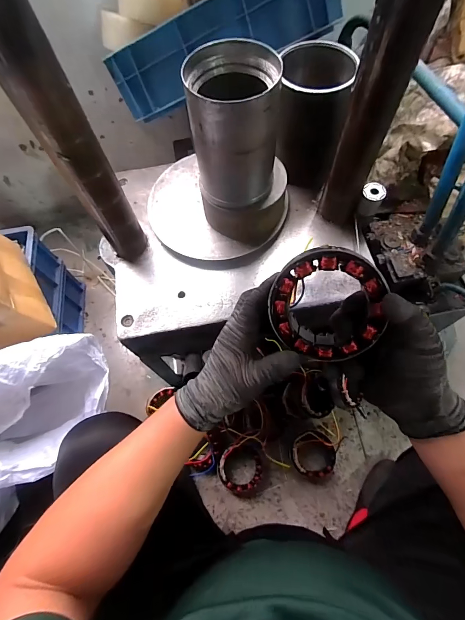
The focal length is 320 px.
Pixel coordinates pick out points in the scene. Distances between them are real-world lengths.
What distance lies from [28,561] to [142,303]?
1.167 feet

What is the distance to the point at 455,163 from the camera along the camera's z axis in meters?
0.524

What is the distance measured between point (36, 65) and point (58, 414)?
751 millimetres

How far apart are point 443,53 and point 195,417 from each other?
907 millimetres

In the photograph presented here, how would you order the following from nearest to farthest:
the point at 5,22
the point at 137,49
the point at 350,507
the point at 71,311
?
the point at 5,22 → the point at 137,49 → the point at 350,507 → the point at 71,311

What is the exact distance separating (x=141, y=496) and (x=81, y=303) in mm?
839

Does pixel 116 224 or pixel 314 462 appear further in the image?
pixel 314 462

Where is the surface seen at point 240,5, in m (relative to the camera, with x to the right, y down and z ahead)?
(0.014, -0.520, 0.545)

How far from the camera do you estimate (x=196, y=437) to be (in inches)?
14.63

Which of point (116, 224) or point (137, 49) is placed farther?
point (137, 49)

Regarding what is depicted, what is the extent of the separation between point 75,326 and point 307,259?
2.855 ft

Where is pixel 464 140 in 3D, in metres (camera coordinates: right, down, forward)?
(0.361, -0.263, 0.495)

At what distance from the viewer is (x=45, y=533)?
324 millimetres

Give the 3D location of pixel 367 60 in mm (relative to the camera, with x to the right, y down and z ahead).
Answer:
(156, -288, 368)

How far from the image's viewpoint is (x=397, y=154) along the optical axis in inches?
25.99

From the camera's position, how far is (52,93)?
33.9 cm

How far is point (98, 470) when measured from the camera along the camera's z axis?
0.358m

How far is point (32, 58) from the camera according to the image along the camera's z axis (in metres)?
0.306

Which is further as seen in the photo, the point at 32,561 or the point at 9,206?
the point at 9,206

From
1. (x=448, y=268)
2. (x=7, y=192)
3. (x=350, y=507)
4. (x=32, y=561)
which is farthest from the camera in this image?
(x=7, y=192)

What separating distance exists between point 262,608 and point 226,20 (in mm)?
834

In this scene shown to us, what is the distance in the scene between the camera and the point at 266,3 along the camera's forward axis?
54.5 centimetres

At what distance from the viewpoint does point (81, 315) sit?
1.025m
